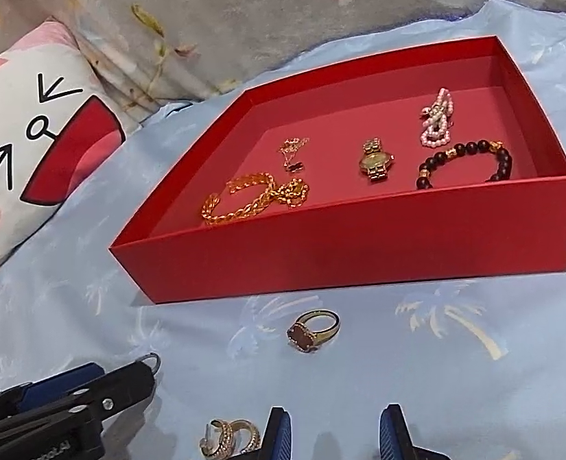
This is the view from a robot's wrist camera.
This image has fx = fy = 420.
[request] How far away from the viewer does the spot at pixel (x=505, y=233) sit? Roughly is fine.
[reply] 16 centimetres
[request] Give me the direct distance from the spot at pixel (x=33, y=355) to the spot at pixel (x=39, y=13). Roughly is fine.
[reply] 66 centimetres
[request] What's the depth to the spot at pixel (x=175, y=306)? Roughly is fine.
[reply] 25 centimetres
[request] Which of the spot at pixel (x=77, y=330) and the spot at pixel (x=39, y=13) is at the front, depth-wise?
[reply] The spot at pixel (x=77, y=330)
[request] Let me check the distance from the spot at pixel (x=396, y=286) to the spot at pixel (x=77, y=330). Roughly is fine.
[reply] 23 centimetres
